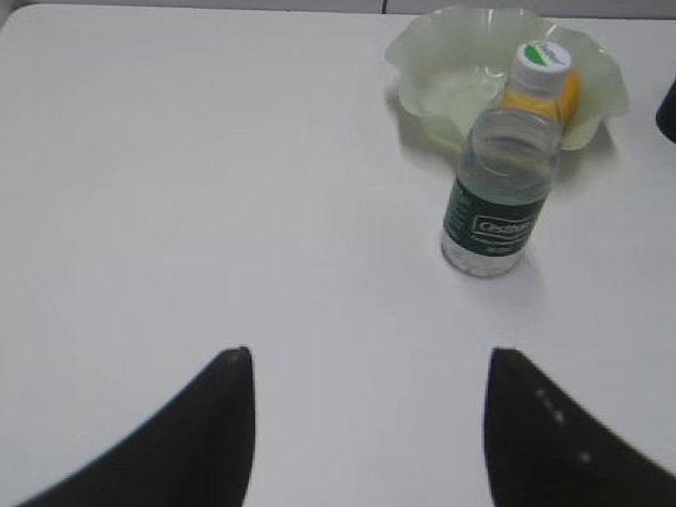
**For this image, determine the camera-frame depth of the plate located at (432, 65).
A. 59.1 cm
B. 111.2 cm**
A.

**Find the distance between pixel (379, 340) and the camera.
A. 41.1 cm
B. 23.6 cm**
A.

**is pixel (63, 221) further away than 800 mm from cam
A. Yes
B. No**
B.

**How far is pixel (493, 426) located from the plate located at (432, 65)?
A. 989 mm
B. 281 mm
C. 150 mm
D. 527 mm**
D.

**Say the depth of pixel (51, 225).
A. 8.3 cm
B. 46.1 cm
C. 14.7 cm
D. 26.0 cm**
B.

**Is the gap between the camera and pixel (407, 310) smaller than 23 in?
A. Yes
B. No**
A.

